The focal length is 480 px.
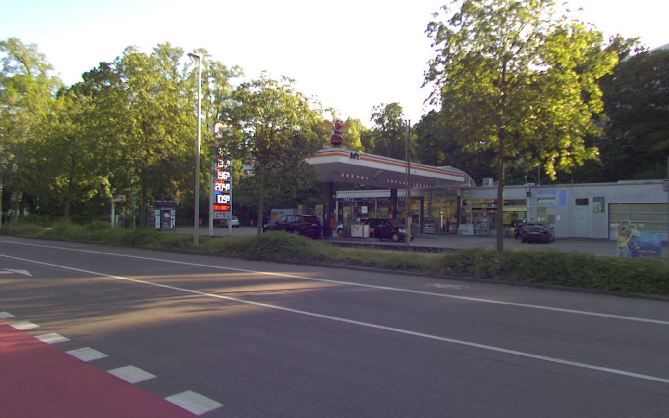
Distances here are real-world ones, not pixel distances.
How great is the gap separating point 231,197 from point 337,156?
779 cm

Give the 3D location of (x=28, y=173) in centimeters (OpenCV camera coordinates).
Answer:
(-2359, -262, 3663)

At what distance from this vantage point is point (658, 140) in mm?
48494

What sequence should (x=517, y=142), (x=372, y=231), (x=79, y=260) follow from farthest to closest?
(x=372, y=231) → (x=79, y=260) → (x=517, y=142)

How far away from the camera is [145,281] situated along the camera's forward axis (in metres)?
10.9

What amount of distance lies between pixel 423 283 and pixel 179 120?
18227 millimetres

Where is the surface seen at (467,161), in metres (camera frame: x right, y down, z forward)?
(15.46, -5.35, 56.06)

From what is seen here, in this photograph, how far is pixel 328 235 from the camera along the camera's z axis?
32.9m

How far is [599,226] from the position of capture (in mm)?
35658

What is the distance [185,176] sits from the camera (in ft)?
81.5

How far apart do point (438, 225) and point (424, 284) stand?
109 feet

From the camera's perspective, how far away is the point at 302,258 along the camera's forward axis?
16.5 m

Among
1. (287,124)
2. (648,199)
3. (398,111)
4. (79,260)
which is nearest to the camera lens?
(79,260)

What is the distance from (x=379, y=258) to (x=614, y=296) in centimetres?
713

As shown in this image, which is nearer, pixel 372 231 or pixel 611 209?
pixel 372 231

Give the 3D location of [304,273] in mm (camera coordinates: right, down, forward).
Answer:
(-823, 1750, 13353)

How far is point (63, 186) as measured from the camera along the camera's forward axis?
1331 inches

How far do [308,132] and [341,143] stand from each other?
10.5 metres

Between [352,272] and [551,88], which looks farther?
[352,272]

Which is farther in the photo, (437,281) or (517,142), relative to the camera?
(517,142)

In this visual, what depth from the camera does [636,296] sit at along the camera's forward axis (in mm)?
10062

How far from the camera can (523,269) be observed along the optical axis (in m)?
11.9

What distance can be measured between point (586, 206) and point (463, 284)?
32888mm
